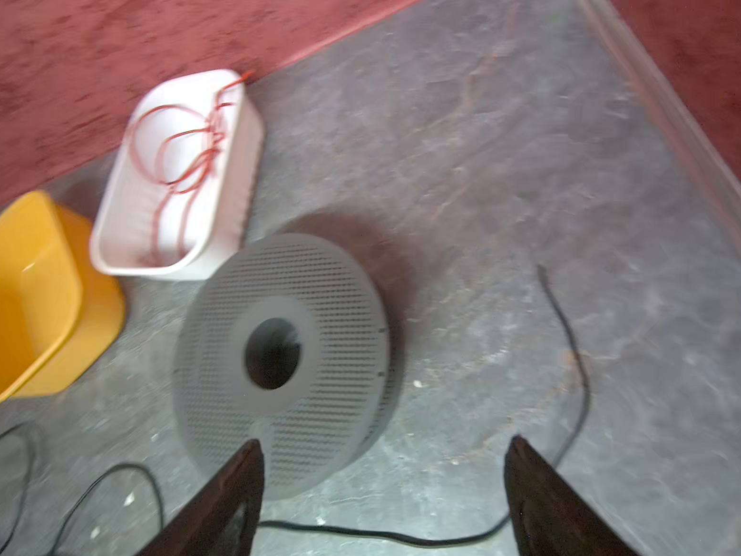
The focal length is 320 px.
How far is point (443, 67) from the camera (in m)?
0.383
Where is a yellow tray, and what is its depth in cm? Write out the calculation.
Location: (38, 310)
Edges: (15, 200), (53, 393)
Span in the image = √((53 - 15)² + (393 - 200)²) = 197 px
Real span ≈ 25.4 cm
Depth = focal length · real span / span in the image = 320 · 25.4 / 197 = 41.3 cm
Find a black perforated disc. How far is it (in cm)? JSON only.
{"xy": [282, 349], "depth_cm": 29.5}
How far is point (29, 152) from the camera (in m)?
0.521
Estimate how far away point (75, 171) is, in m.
0.530
